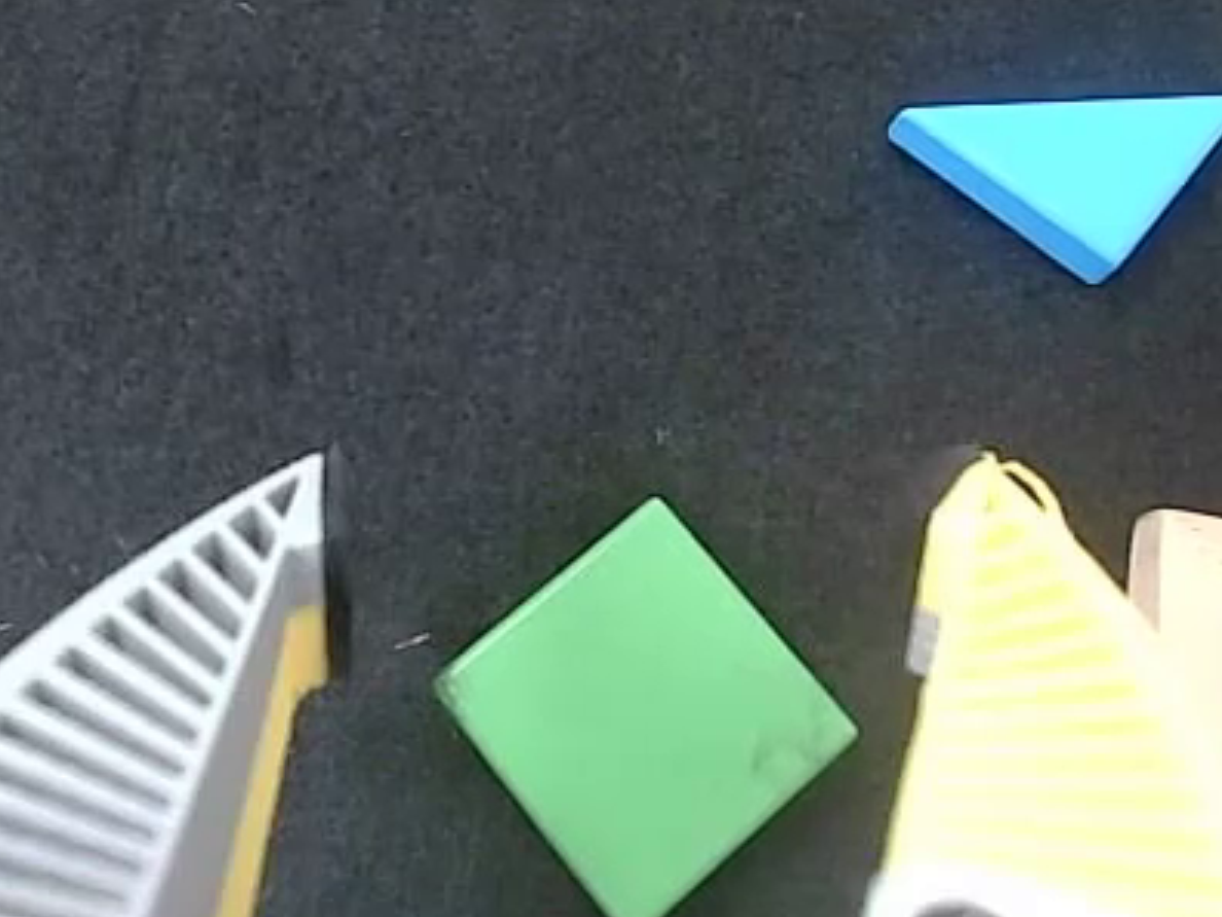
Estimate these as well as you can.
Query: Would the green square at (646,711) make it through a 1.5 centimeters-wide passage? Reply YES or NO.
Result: NO
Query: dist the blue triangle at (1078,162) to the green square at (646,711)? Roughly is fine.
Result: 9 centimeters
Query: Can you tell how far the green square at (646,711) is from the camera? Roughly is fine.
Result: 16 centimeters
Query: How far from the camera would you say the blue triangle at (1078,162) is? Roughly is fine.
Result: 19 centimeters
